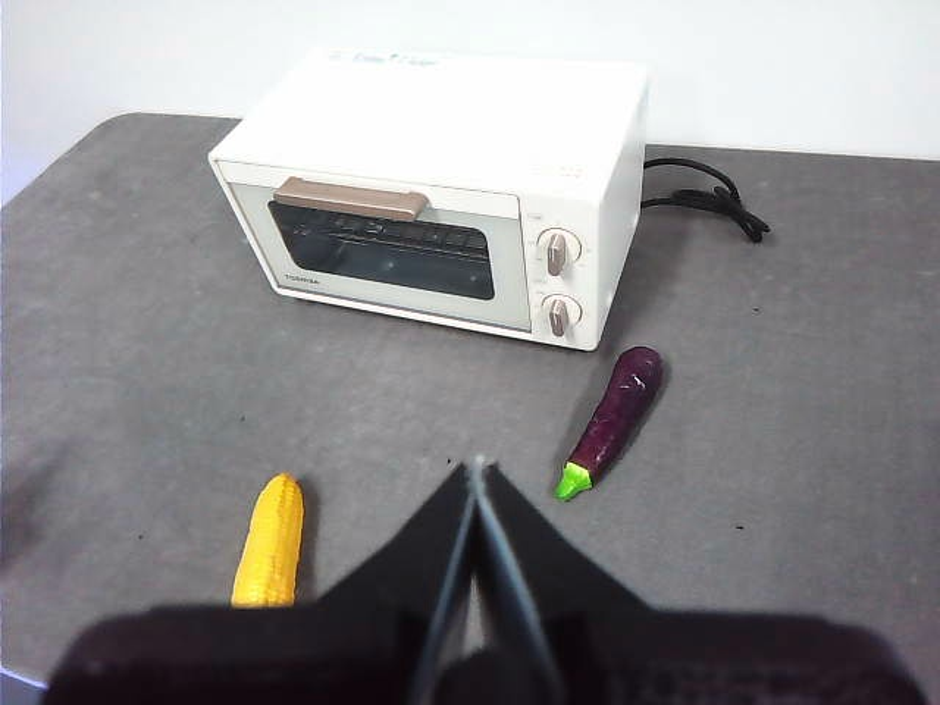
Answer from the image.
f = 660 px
<question>If a reach ended at the bumpy yellow corn cob instead of the purple eggplant, which way must the arm go to fix it, left or right?</question>
<answer>Right</answer>
<question>In pixel coordinates, is x of the bumpy yellow corn cob minus x of the purple eggplant positive or negative?</question>
<answer>Negative</answer>
